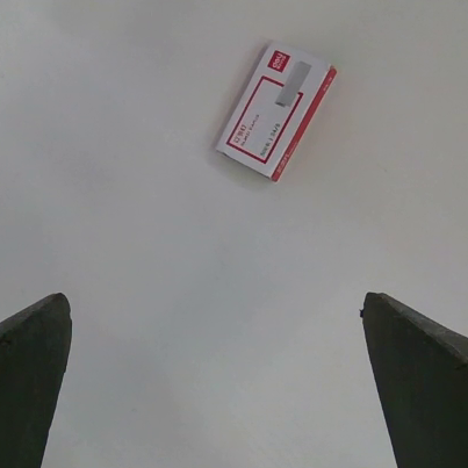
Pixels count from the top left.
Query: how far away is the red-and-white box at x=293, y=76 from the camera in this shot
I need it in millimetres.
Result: 276
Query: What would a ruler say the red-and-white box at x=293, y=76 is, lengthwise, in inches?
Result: 2.7
